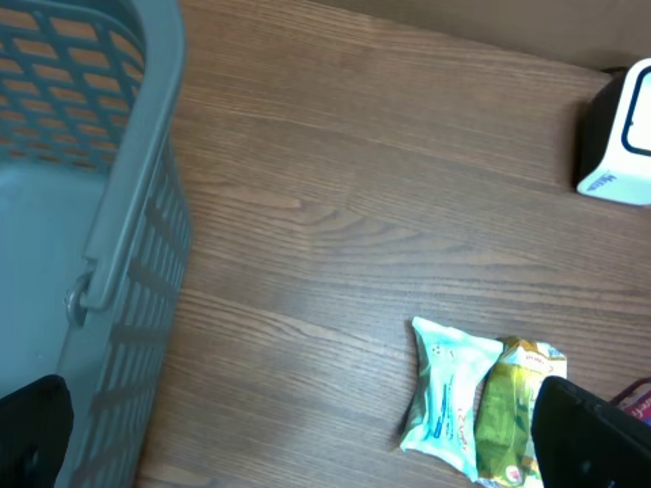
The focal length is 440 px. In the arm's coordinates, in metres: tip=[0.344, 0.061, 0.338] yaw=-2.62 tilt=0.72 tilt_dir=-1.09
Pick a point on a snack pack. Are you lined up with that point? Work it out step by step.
Snack pack: pixel (460, 354)
Going straight down, the gripper lands at: (278, 373)
Offset right in the image: about 0.172 m
Offset up in the image: about 0.020 m
Image right, in the arm's axes = (cos(yaw), sin(yaw)) = (cos(-2.62), sin(-2.62)) = (-0.867, -0.498)
Image up, in the arm's axes = (-sin(yaw), cos(yaw)) = (0.498, -0.867)
Move = offset right * image right + offset up * image up = 0.172 * (-0.867, -0.498) + 0.020 * (0.498, -0.867) = (-0.139, -0.103) m
Goal = tip + move = (0.344, 0.061) + (-0.139, -0.103) = (0.205, -0.042) m
Distance to move = sqrt((-0.139)^2 + (-0.103)^2) = 0.173 m
Lined up (within 0.02 m)? 0.173 >= 0.02, so no
